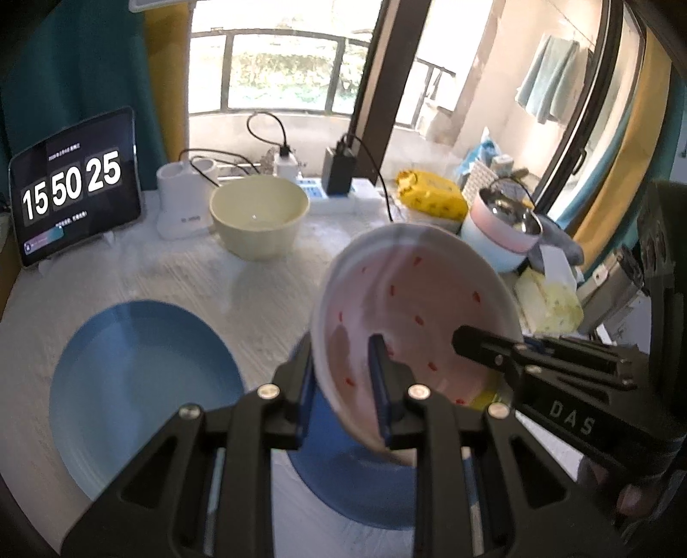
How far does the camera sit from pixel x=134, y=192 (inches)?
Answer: 10.5 in.
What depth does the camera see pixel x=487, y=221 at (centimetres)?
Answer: 31.1 cm.
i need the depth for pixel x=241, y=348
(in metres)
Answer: 0.226 m.
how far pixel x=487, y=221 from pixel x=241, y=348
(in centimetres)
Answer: 33.4 cm.
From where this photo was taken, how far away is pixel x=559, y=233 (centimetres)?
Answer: 38.7 cm.
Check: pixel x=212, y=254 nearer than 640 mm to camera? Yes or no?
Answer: Yes.
